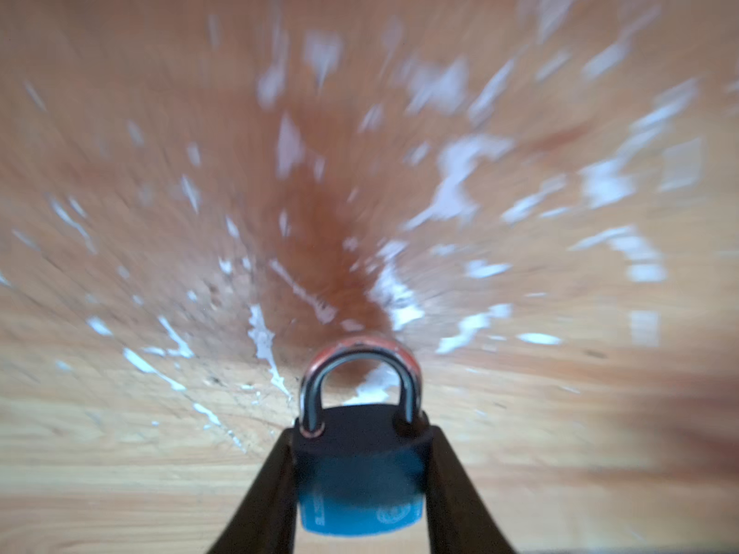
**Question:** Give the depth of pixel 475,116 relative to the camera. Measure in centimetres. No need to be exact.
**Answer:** 9 cm.

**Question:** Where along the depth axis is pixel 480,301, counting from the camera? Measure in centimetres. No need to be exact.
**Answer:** 12 cm.

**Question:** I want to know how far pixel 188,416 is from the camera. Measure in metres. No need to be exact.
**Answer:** 0.12 m.

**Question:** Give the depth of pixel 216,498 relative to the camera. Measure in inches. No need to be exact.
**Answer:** 5 in.

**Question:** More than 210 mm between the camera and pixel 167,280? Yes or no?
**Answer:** No.

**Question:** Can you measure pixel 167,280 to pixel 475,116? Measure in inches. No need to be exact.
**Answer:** 4 in.

